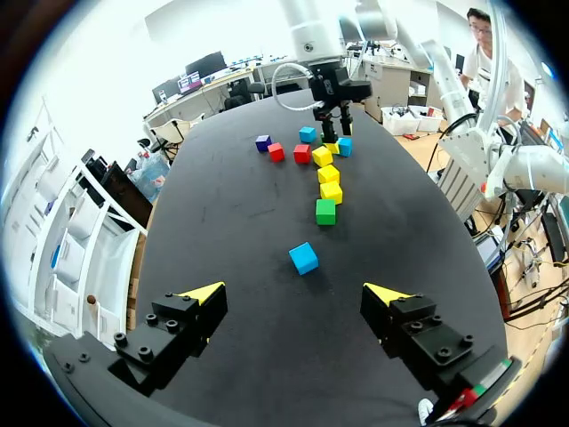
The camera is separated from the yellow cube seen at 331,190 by 0.31 m.
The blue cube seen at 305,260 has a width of 0.03 m.
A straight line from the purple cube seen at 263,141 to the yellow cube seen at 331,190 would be 0.24 m long.
